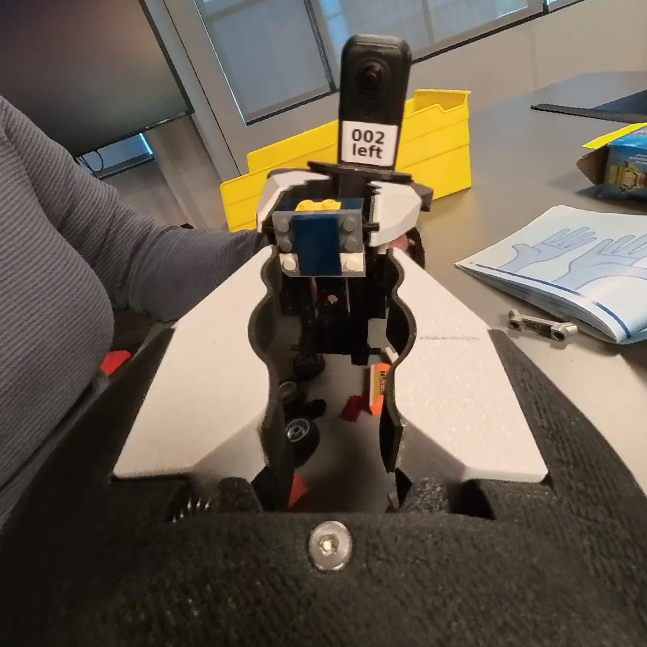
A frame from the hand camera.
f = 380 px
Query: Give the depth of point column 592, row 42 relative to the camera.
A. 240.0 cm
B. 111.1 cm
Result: A
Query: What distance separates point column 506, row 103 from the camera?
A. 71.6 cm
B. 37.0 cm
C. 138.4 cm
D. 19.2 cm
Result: A
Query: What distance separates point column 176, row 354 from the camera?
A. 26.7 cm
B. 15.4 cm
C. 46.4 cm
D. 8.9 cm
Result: D
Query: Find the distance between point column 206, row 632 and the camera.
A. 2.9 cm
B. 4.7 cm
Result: B
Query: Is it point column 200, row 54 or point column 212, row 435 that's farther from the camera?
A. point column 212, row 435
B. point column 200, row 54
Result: B
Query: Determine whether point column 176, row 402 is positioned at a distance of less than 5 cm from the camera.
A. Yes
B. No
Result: B
